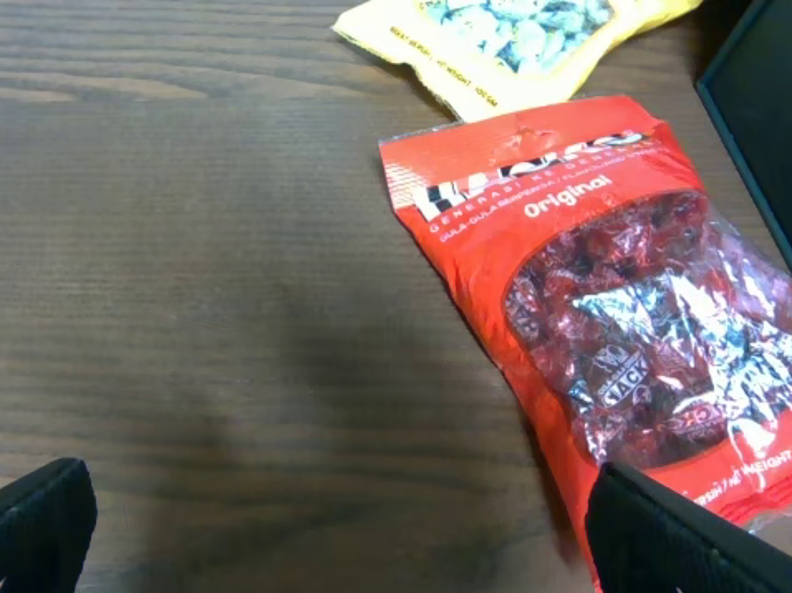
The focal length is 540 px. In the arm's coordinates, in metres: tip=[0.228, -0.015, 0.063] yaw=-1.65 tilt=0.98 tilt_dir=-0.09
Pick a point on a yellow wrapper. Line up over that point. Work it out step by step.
Yellow wrapper: at (504, 55)
Where the gripper would land: (327, 537)
Offset right in the image ~ 0.076 m
Offset up in the image ~ 0.197 m
Image right, in the arm's axes = (cos(yaw), sin(yaw)) = (cos(-1.65), sin(-1.65)) = (-0.079, -0.997)
Image up, in the arm's axes = (-sin(yaw), cos(yaw)) = (0.997, -0.079)
Move = offset right * image right + offset up * image up = 0.076 * (-0.079, -0.997) + 0.197 * (0.997, -0.079) = (0.190, -0.091) m
New position = tip + move = (0.228, -0.015) + (0.190, -0.091) = (0.418, -0.106) m
Length of the move = sqrt(0.190**2 + (-0.091)**2) = 0.211 m
Lined up before the move (within 0.02 m)? 0.211 >= 0.02, so no
